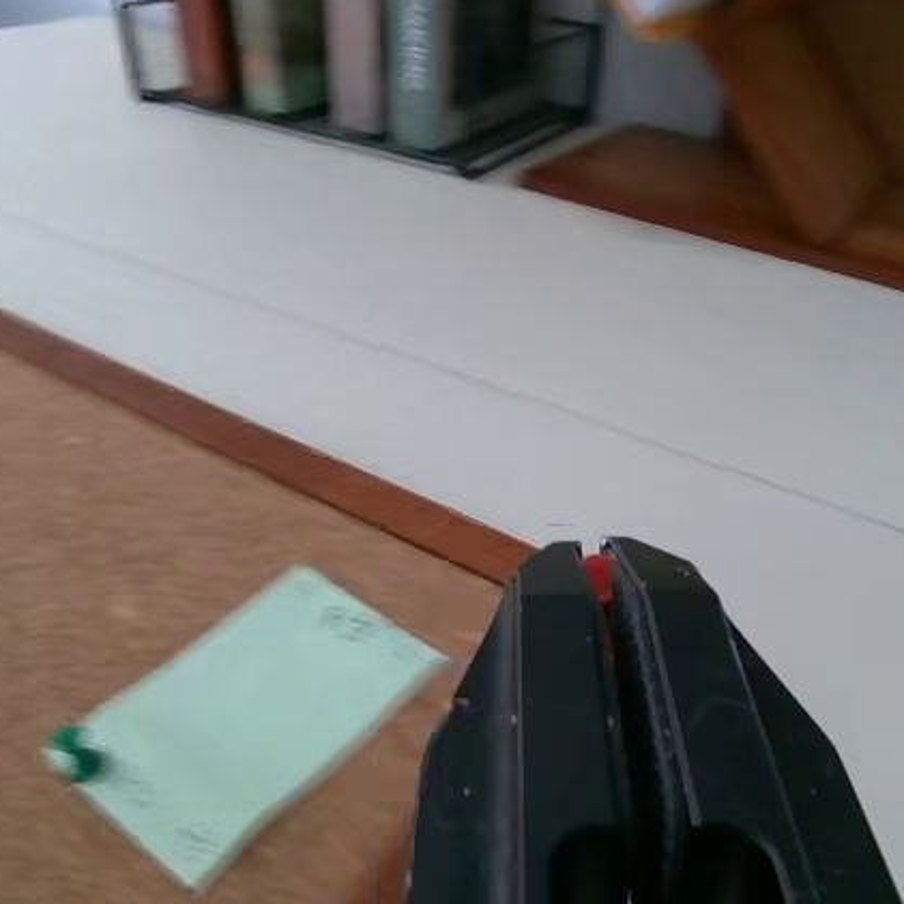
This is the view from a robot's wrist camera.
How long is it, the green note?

approx. 3.0 inches

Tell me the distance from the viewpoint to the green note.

approx. 7.5 inches

